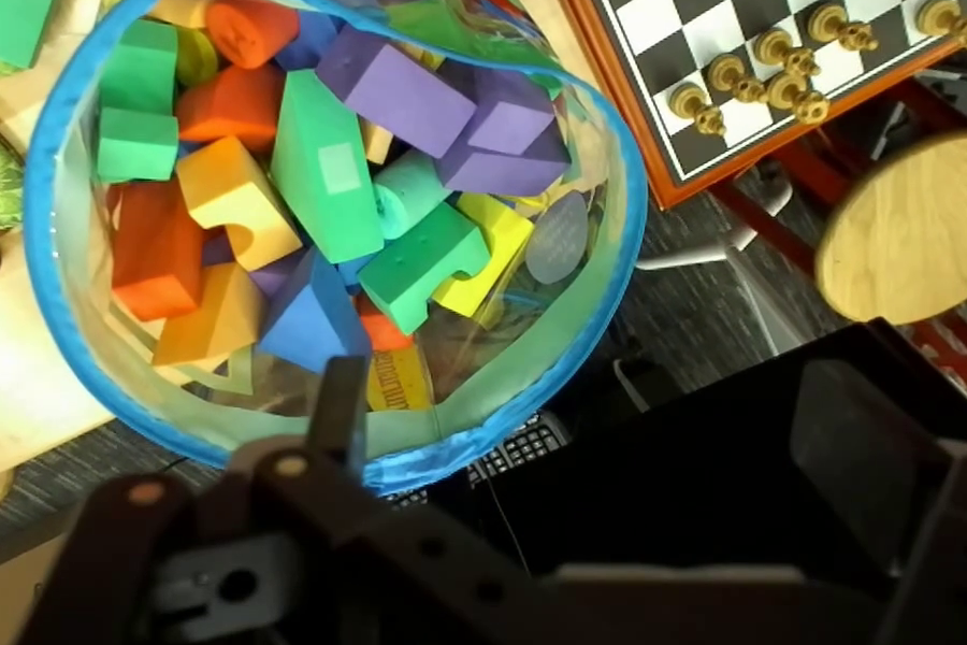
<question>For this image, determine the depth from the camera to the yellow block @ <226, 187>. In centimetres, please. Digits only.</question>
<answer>41.6</answer>
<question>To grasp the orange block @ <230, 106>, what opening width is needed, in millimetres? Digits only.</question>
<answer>50</answer>
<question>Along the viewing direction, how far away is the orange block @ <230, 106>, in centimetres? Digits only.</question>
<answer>40.9</answer>
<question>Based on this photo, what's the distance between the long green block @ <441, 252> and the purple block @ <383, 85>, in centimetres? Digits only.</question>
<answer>11.9</answer>
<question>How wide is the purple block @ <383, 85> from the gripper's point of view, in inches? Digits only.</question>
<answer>1.4</answer>
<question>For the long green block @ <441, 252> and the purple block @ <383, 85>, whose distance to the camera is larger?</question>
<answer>long green block</answer>
